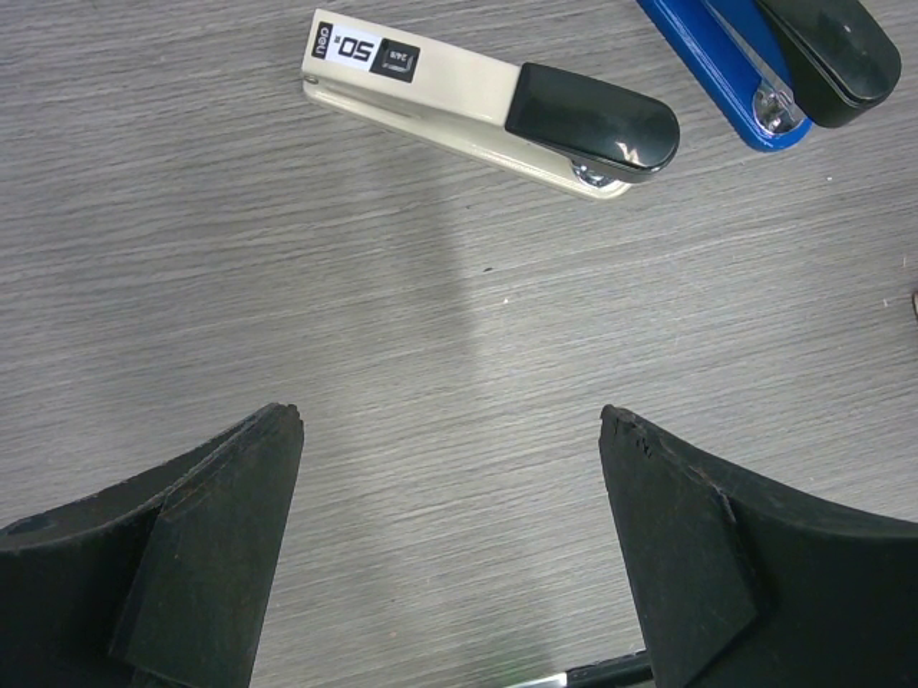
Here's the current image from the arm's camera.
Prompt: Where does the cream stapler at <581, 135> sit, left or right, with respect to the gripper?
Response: right

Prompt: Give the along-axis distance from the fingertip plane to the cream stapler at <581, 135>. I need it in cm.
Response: roughly 10.7 centimetres

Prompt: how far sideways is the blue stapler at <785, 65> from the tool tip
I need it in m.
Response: right 0.131 metres

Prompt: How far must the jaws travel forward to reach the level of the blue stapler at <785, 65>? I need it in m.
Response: roughly 0.140 metres

